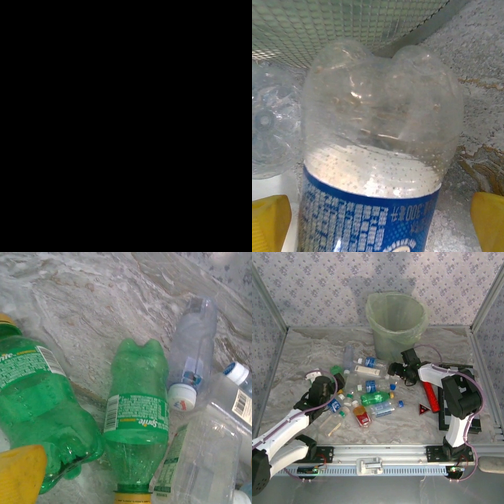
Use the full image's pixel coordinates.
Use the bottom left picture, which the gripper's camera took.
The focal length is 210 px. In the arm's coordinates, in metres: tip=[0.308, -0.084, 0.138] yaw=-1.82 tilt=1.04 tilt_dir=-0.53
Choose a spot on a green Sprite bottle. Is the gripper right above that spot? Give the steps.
Green Sprite bottle: at (134, 420)
Where the gripper would land: (91, 476)
Error right in the picture ~ 0.016 m
Error up in the picture ~ 0.037 m
Picture right, in the arm's axes = (cos(yaw), sin(yaw)) = (cos(-1.82), sin(-1.82)) = (-0.247, -0.969)
Picture up, in the arm's axes = (-sin(yaw), cos(yaw)) = (0.969, -0.247)
Move = error right * picture right + error up * picture up = 0.016 * (-0.247, -0.969) + 0.037 * (0.969, -0.247) = (0.032, -0.025) m
Goal = tip + move = (0.308, -0.084) + (0.032, -0.025) = (0.340, -0.109) m
Length of the move = sqrt(0.032**2 + (-0.025)**2) = 0.041 m
Lined up (within 0.02 m)? 0.041 >= 0.02, so no
